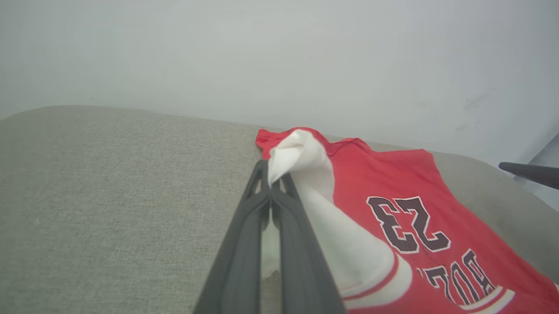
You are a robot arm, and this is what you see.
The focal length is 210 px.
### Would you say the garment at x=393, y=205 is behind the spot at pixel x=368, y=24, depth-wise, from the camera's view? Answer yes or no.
No.

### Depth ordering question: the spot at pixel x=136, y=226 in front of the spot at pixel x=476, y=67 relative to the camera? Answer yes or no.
Yes.

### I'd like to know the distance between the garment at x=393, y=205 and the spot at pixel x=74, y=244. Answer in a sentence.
The 3D distance between the garment at x=393, y=205 and the spot at pixel x=74, y=244 comes to 35.5cm.

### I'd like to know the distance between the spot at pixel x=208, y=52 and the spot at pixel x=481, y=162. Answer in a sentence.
The segment joining the spot at pixel x=208, y=52 and the spot at pixel x=481, y=162 has a length of 76.6cm.

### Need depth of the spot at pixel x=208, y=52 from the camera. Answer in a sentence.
By my estimate, the spot at pixel x=208, y=52 is 49.5cm from the camera.

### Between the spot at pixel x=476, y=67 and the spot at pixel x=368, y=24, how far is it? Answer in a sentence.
The segment joining the spot at pixel x=368, y=24 and the spot at pixel x=476, y=67 has a length of 38.3cm.

